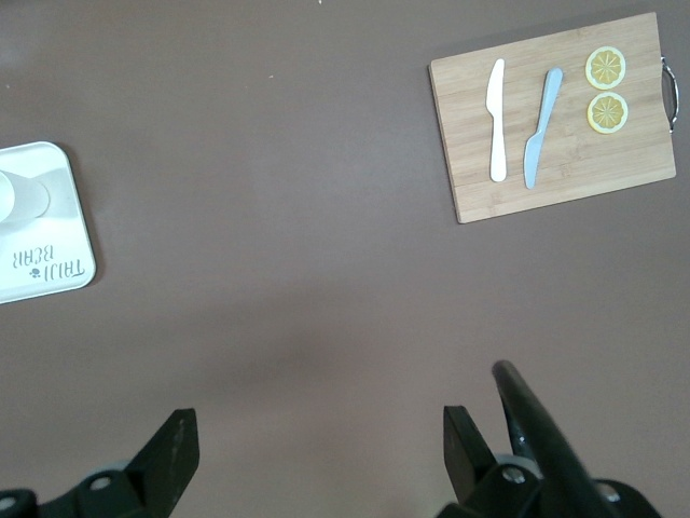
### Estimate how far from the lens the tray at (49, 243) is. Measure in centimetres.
The depth is 62.5 centimetres.

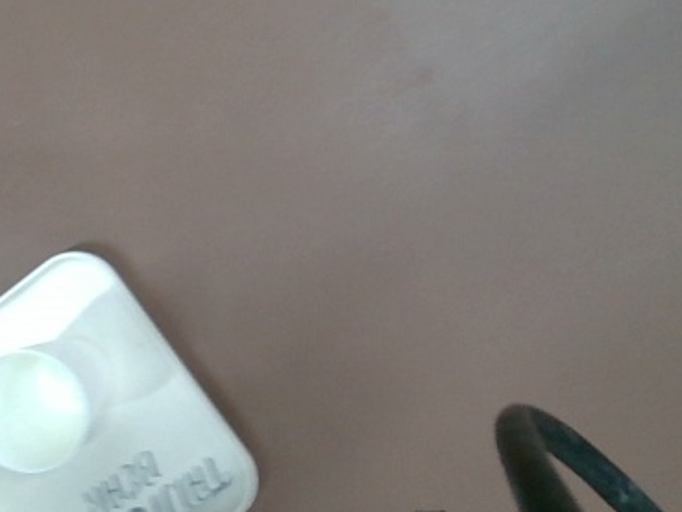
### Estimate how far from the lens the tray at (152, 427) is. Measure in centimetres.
The depth is 49.1 centimetres.

